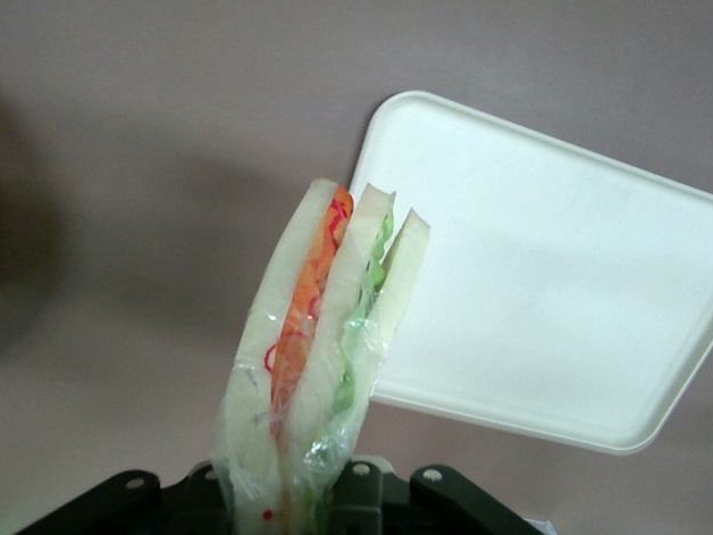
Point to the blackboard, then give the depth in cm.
I don't see the blackboard anywhere in the frame.
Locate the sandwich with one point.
(323,335)
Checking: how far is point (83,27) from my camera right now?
It's roughly 31.4 centimetres from the lens.
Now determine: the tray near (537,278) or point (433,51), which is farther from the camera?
The tray near (537,278) is further.
